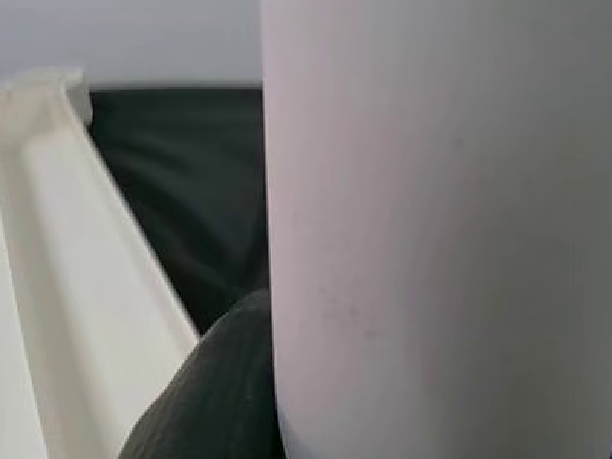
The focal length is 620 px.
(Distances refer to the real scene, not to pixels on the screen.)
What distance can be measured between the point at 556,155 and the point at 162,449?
4.4cm

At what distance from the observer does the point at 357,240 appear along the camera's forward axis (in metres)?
0.050

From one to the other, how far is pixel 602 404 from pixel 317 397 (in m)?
0.026

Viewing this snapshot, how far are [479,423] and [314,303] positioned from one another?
0.058ft

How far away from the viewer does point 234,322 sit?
73 mm

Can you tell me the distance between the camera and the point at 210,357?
6.8cm

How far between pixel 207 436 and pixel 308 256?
20 mm

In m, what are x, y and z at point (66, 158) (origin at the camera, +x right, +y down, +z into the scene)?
(-0.144, -0.043, 0.390)

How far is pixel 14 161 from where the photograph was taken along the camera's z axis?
40.4 cm

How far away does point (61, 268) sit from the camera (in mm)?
282

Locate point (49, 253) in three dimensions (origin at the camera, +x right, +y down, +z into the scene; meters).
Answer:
(-0.118, 0.011, 0.298)

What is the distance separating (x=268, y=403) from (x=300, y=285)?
1.5cm

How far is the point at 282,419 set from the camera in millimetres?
62

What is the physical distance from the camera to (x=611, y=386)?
5.3 cm

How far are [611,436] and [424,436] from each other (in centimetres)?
1.9

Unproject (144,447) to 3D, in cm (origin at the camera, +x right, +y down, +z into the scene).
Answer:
(-1.5, 2.1, 6.0)

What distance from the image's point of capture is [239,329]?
71 mm

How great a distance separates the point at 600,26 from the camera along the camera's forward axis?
42 millimetres
